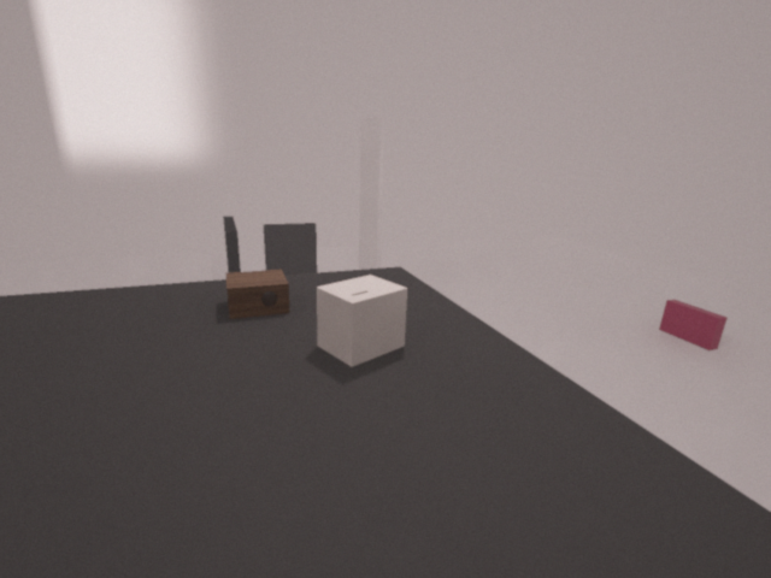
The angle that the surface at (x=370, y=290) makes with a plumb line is 90°.
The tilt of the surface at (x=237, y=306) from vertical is 0°.
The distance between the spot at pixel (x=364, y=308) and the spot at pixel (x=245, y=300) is 20.6cm.
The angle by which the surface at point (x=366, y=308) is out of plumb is 0°.
